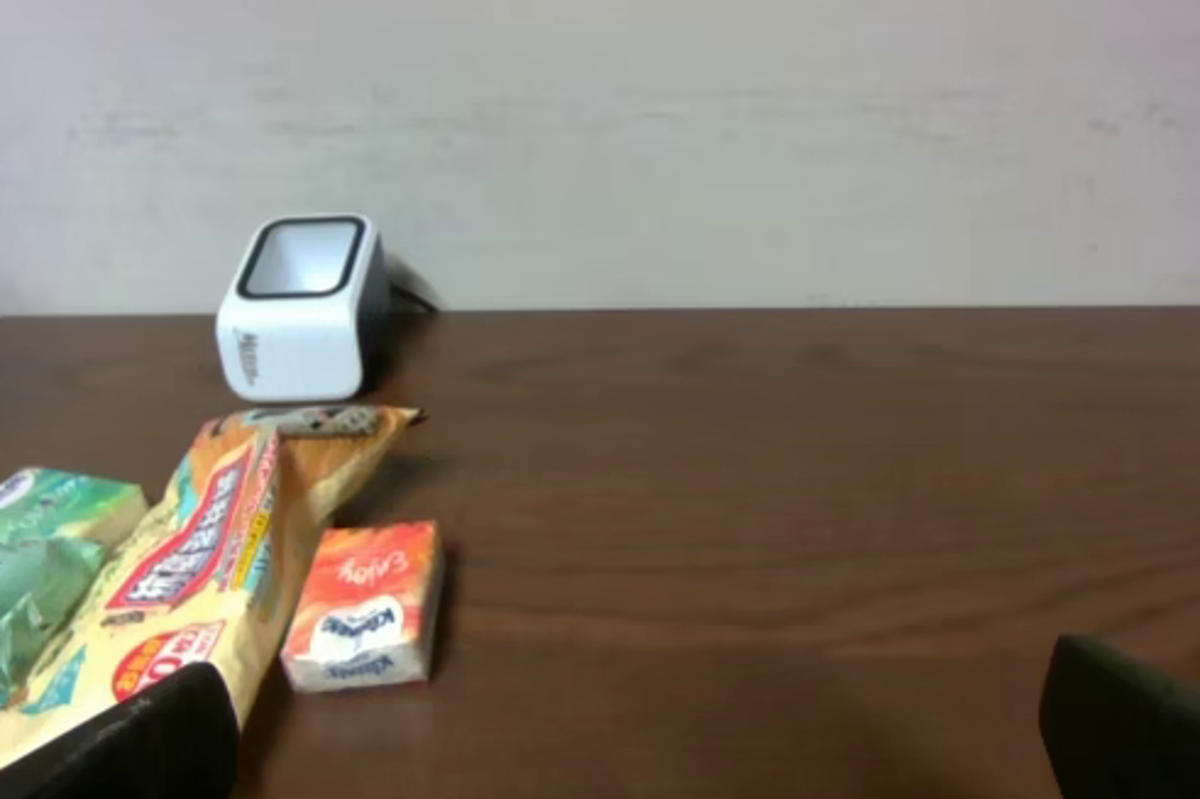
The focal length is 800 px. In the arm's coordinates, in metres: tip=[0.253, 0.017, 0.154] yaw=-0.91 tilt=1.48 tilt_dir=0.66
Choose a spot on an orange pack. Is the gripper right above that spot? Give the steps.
Orange pack: at (367, 607)
Where the gripper would land: below the image
Error right in the image ≈ -0.102 m
Error up in the image ≈ 0.167 m
Image right, in the arm's axes = (cos(yaw), sin(yaw)) = (cos(-0.91), sin(-0.91)) = (0.614, -0.790)
Image up, in the arm's axes = (-sin(yaw), cos(yaw)) = (0.790, 0.614)
Move = error right × image right + error up × image up = -0.102 × (0.614, -0.790) + 0.167 × (0.790, 0.614) = (0.069, 0.183) m
Target = tip + move = (0.253, 0.017) + (0.069, 0.183) = (0.322, 0.200) m
Distance to move = √(0.069² + 0.183²) = 0.196 m
Lined up (within 0.02 m)? 0.196 ≥ 0.02, so no
